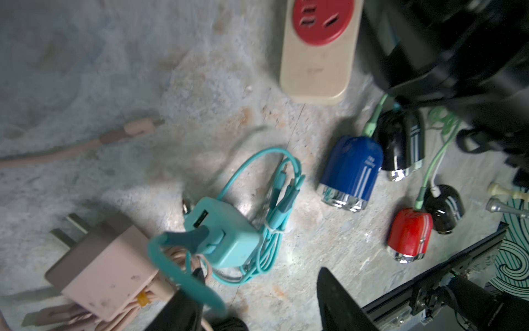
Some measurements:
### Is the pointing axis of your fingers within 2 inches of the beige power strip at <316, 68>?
no

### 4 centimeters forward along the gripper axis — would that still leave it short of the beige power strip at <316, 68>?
yes

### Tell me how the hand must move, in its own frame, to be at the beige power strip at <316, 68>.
1.4 inches right / 3.5 inches up / 2.8 inches forward

